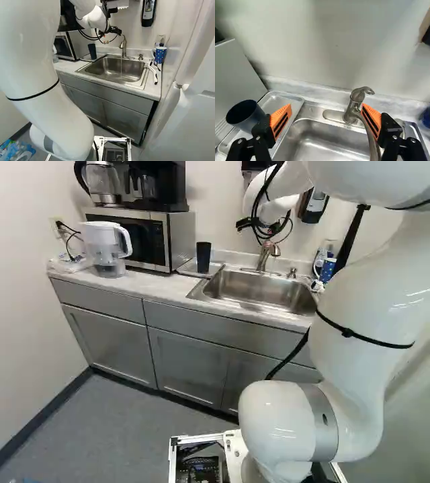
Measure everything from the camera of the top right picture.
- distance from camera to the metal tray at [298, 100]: 50.2 cm
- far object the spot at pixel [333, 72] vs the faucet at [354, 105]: the spot at pixel [333, 72]
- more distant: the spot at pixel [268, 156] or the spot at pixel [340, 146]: the spot at pixel [340, 146]
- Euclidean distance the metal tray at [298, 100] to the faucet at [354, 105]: 31.1 cm
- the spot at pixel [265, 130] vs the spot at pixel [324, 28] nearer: the spot at pixel [265, 130]
